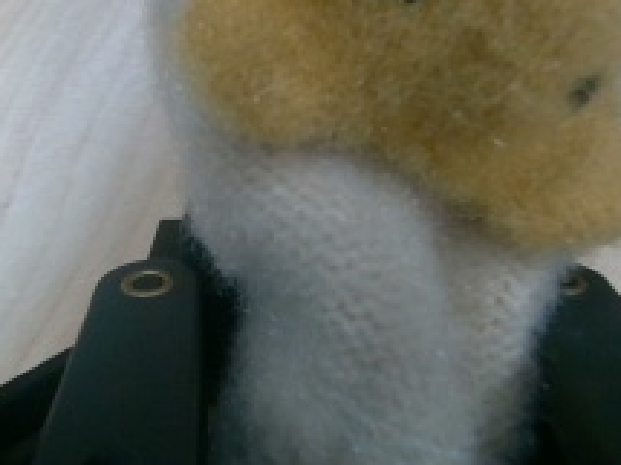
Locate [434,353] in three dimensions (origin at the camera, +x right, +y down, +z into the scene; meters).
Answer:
(0.013, 0.013, 0.069)

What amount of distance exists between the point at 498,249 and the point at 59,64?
176mm

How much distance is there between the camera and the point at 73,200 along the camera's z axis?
193 mm

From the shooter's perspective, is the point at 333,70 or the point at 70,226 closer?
the point at 333,70

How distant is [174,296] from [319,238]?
2.2 centimetres

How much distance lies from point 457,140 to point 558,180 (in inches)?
0.45

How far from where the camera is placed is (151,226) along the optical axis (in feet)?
0.639

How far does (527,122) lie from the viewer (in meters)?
0.065

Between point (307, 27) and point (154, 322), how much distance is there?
0.123ft

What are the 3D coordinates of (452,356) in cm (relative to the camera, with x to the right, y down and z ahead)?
(1.5, 1.3, 6.9)

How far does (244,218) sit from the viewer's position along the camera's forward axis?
7.3 cm

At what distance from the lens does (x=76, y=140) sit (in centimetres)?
19.6

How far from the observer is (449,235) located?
69mm

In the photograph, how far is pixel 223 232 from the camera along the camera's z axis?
7.7 cm

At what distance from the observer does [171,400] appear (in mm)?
61

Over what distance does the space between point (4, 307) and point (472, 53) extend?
0.167 metres

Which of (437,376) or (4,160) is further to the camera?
(4,160)

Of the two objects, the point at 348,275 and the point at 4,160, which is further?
the point at 4,160

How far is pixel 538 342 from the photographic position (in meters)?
0.072

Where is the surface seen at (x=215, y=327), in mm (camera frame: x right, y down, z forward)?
(-13, 12, 83)

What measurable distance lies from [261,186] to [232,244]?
0.40 inches
